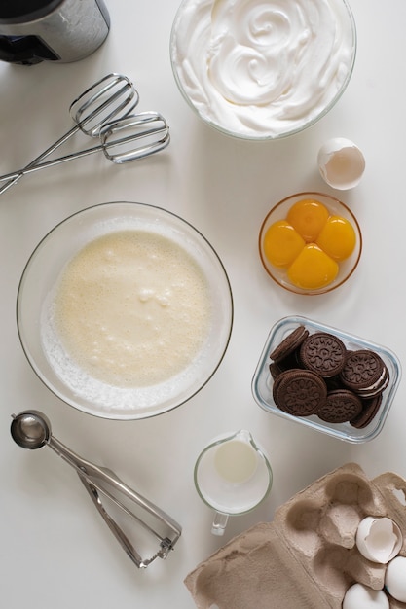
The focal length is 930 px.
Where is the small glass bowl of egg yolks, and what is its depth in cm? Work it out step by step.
Location: (310, 243)
Edges: (261, 258), (359, 229)
Size in pixels = √((359 − 261)² + (258 − 229)²) = 102 px
Real size ≈ 9.2 cm
Depth = focal length × real size ÷ size in pixels = 930 × 9.2 ÷ 102 = 83.9 cm
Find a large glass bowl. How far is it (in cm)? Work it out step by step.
Location: (54, 348)
Edges: (87, 208), (145, 416)
Size in pixels = √((145 − 87)² + (416 − 208)²) = 216 px
Real size ≈ 19.3 cm
Depth = focal length × real size ÷ size in pixels = 930 × 19.3 ÷ 216 = 83.1 cm
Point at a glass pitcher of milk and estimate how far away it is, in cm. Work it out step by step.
Location: (232, 477)
Edges: (219, 534), (242, 429)
Size in pixels = √((242 − 219)² + (534 − 429)²) = 107 px
Real size ≈ 9.8 cm
Depth = focal length × real size ÷ size in pixels = 930 × 9.8 ÷ 107 = 85.2 cm
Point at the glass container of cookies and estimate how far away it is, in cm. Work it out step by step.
Location: (335, 381)
Edges: (261, 354), (389, 407)
Size in pixels = √((389 − 261)² + (407 − 354)²) = 139 px
Real size ≈ 12.1 cm
Depth = focal length × real size ÷ size in pixels = 930 × 12.1 ÷ 139 = 81.0 cm
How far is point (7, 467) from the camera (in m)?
0.873
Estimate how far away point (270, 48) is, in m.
0.800
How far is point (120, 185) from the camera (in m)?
0.855
